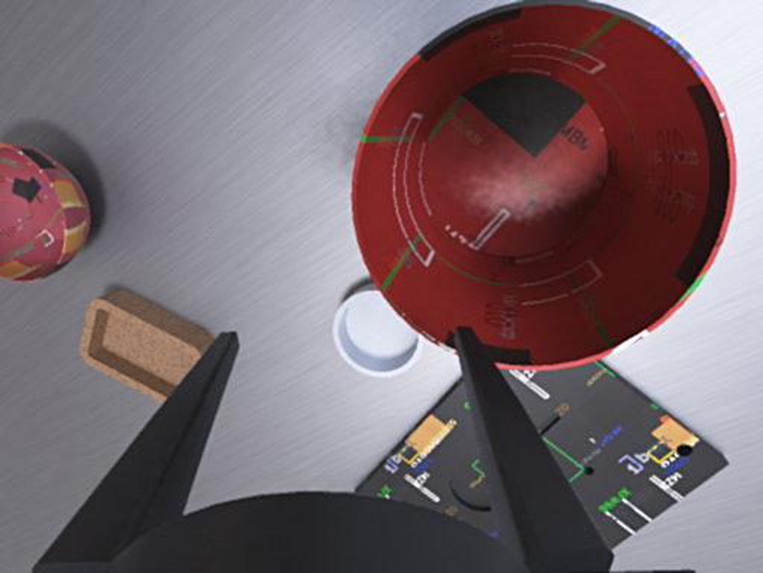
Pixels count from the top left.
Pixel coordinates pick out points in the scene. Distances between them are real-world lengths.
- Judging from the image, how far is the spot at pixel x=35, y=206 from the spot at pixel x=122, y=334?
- 0.115 metres
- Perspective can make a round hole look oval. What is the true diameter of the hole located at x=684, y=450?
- 0.010 metres
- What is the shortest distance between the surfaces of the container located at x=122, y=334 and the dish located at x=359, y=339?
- 0.102 metres
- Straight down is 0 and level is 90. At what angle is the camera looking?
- 22°
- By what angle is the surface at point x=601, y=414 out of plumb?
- 90°
